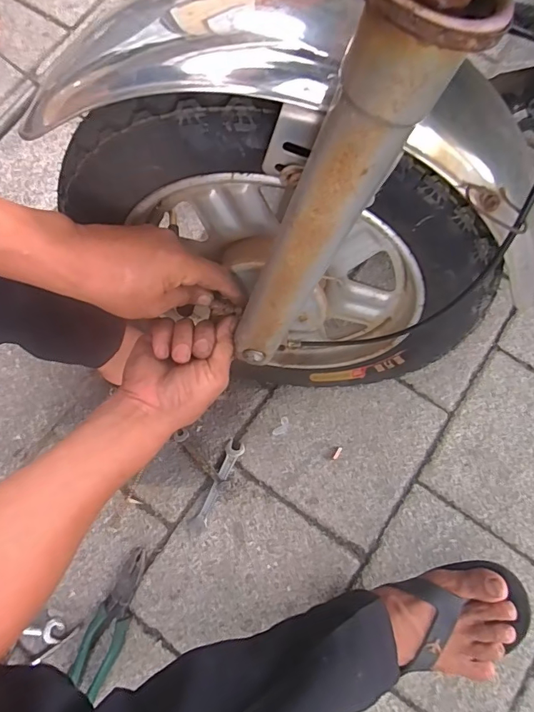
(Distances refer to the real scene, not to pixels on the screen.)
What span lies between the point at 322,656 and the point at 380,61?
0.43 meters

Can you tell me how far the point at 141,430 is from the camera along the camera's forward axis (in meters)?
0.40

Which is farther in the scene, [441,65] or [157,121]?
[157,121]

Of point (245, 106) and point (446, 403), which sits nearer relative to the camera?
point (245, 106)

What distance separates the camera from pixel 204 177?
1.125 feet

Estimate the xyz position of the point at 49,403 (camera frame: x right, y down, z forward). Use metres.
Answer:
(-0.348, 0.075, 0.703)

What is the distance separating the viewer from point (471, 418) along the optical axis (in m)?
0.67

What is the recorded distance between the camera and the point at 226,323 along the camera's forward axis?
0.45 meters

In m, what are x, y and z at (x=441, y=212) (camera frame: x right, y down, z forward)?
(0.127, -0.105, 0.322)

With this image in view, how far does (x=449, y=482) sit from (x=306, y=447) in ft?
0.71

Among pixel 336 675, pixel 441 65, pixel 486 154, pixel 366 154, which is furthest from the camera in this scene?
pixel 336 675

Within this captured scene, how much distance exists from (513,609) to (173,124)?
0.56 metres

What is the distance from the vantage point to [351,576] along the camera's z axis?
62.1 centimetres

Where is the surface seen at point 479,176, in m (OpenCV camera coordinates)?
(0.135, -0.114, 0.278)

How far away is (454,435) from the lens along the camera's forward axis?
0.66 m

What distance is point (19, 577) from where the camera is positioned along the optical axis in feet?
1.00

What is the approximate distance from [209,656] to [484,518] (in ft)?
1.46

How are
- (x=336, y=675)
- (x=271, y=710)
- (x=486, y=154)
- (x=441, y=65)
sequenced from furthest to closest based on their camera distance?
(x=336, y=675), (x=271, y=710), (x=486, y=154), (x=441, y=65)

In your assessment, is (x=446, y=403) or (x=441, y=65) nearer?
(x=441, y=65)

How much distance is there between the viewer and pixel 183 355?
410mm

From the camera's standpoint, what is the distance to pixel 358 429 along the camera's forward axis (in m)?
0.67

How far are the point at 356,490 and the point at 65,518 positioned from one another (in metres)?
0.43

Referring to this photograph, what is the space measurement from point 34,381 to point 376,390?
21.54 inches
